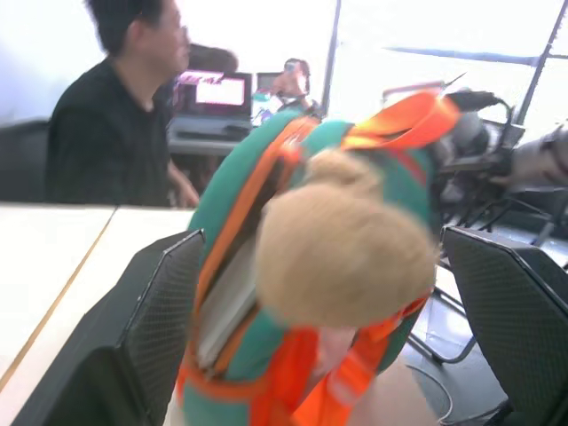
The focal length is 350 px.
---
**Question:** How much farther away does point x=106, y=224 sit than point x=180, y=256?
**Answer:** 50.0 cm

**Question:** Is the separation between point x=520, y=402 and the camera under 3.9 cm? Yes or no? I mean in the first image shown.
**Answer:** No

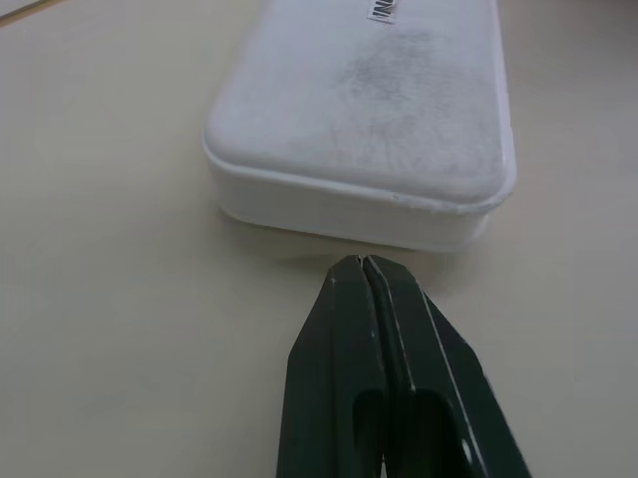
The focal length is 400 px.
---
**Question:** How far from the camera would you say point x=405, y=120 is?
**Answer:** 9.1 cm

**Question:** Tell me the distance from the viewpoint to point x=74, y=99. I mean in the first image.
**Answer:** 79.0 cm

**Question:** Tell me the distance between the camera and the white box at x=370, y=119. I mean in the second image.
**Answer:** 9.1 cm

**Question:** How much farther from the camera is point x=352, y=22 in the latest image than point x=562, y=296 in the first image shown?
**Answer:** 4.8 cm

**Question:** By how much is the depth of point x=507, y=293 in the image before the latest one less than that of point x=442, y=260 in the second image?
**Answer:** 3.3 cm

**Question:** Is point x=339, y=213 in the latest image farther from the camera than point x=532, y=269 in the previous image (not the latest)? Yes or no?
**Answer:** Yes

